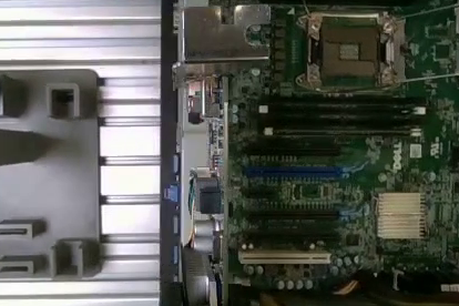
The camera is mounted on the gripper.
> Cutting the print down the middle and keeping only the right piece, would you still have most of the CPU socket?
Yes.
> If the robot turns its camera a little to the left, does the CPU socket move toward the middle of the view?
No.
